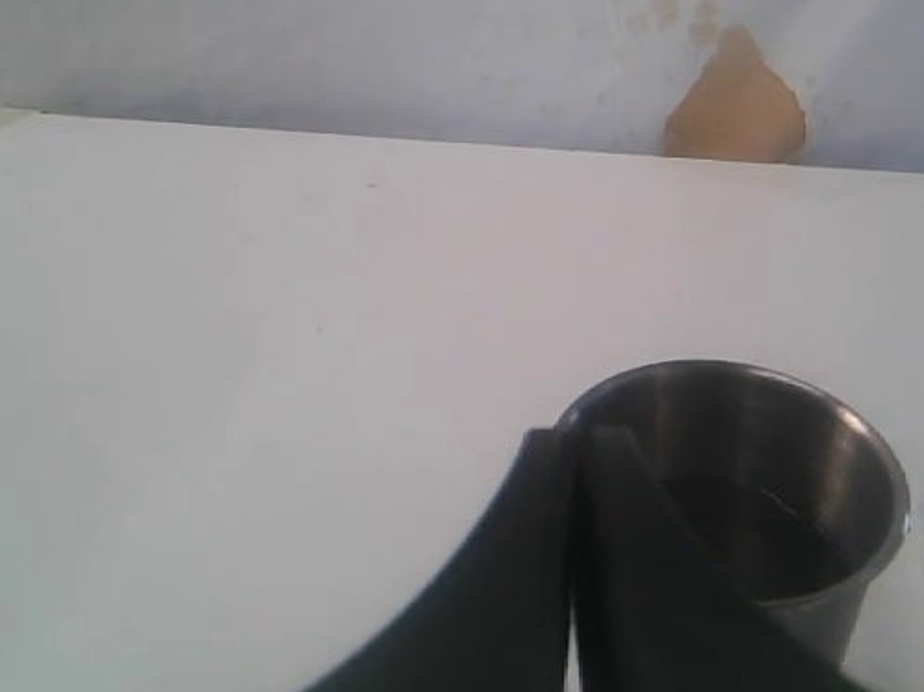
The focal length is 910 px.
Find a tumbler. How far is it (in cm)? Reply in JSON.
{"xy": [787, 481], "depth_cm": 26.5}
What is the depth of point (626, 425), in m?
0.26
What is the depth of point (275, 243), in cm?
59.0
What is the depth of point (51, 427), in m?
0.42
